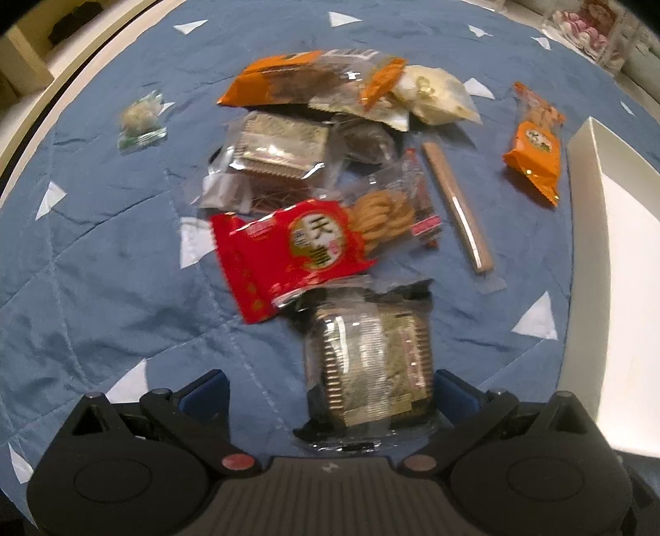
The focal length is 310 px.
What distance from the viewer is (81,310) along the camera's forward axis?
15.0 cm

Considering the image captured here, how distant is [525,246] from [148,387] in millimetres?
261

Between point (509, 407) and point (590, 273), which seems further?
point (590, 273)

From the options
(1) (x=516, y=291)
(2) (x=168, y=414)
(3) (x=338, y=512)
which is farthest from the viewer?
(1) (x=516, y=291)

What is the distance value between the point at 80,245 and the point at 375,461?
0.218 m

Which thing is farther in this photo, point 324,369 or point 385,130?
point 385,130

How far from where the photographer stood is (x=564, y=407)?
0.073 metres

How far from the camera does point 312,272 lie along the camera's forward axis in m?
0.149

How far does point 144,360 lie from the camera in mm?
150

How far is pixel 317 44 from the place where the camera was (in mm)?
224

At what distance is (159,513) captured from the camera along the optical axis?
0.039 metres

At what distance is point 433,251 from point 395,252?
26 millimetres

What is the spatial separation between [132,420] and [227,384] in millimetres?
56

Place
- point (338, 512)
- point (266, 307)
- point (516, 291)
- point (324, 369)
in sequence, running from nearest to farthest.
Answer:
point (338, 512) < point (324, 369) < point (266, 307) < point (516, 291)

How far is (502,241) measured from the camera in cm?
18.7

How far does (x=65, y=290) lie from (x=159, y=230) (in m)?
0.083

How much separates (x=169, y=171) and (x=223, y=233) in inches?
3.57

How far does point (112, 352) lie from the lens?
0.485 feet

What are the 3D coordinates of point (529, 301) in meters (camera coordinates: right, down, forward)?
(0.135, 0.000, 0.176)

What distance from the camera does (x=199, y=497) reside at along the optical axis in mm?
46

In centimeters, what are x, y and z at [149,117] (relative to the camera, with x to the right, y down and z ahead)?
(-13.8, -14.1, 17.6)

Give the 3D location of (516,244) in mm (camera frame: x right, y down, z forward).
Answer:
(133, -40, 187)
